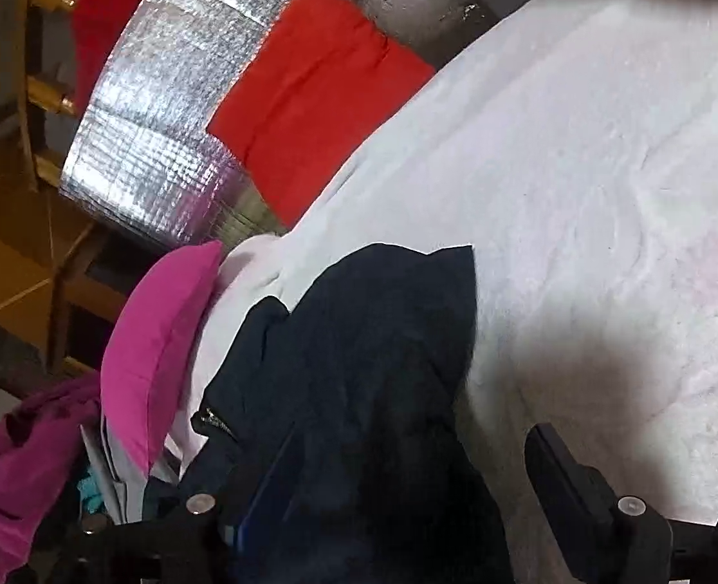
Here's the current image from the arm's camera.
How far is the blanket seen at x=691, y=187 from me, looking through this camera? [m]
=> About 0.133 meters
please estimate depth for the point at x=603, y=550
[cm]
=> About 5.6 centimeters
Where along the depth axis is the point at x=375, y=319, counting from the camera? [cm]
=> About 23.7 centimeters
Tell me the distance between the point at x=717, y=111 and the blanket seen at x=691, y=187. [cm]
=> About 5.8 centimeters
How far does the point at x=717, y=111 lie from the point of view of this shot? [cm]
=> About 12.9 centimeters
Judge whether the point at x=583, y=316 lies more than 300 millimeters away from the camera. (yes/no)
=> No
